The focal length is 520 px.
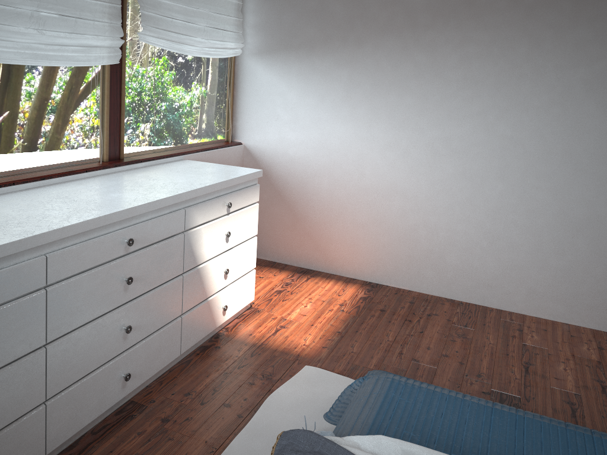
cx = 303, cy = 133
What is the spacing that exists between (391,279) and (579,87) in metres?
1.79

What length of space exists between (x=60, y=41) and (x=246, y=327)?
185cm

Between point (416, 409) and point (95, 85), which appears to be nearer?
point (416, 409)

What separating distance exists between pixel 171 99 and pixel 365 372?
2040 millimetres

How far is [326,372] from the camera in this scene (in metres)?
2.55

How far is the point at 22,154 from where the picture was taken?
2.46 meters

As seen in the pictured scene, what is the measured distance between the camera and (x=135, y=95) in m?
3.12

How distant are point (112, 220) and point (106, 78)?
1.12 meters

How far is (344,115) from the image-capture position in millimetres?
3781

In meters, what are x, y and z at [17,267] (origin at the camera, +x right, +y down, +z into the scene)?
(-0.92, 0.43, 1.67)

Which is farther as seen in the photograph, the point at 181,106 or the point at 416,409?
the point at 181,106

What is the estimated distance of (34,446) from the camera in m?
1.79

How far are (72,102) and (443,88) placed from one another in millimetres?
2294

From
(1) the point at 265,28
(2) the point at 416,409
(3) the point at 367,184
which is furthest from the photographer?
(1) the point at 265,28

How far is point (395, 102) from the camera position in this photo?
3.62 meters

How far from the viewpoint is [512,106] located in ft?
10.9

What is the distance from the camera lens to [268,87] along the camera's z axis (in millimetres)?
4018

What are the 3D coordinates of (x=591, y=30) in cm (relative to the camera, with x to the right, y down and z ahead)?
(173, -62, 312)

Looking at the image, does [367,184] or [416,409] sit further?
[367,184]

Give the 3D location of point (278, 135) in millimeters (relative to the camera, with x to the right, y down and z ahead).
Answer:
(-195, 13, 4011)

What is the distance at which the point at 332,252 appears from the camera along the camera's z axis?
3.90m

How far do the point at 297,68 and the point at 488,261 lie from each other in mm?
1911

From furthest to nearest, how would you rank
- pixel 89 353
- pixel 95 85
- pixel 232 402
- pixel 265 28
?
pixel 265 28 → pixel 95 85 → pixel 232 402 → pixel 89 353
